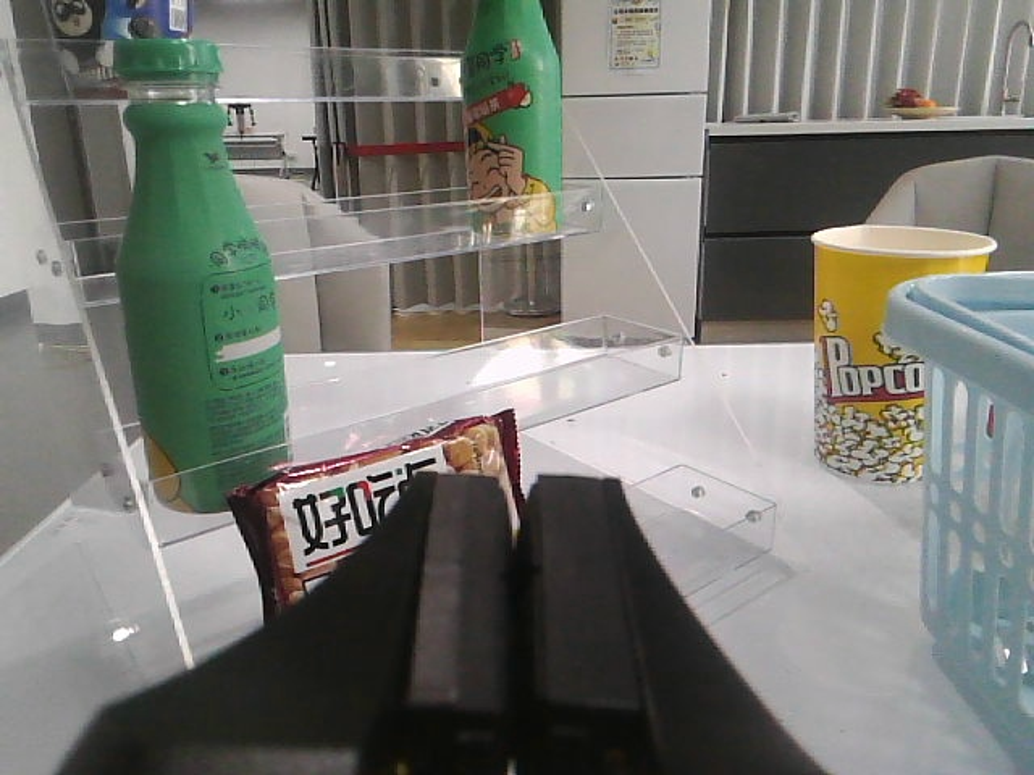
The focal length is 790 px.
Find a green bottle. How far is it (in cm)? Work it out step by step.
Location: (196, 289)
Opposite edges: (166, 36), (224, 504)
Span in the image = √((224 - 166)² + (504 - 36)²) = 472 px
Real span ≈ 19.7 cm
Distance from the camera = focal length × real span / span in the image = 790 × 19.7 / 472 = 33.0 cm
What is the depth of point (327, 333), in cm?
165.8
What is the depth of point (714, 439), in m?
0.683
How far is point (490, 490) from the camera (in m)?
0.111
